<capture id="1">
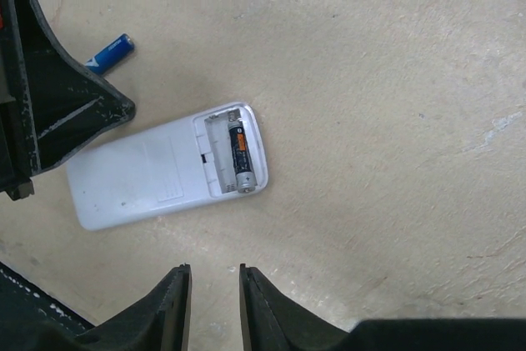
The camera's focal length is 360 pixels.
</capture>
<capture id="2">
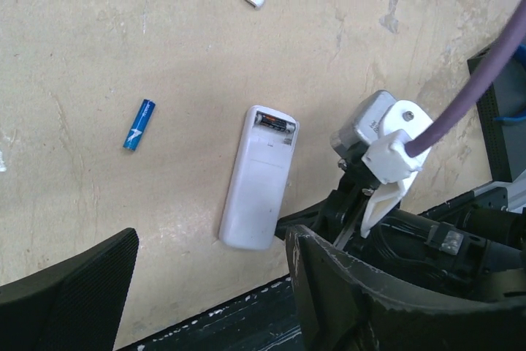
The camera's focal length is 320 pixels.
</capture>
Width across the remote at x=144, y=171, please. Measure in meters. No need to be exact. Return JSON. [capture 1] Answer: {"estimate_m": 0.05}
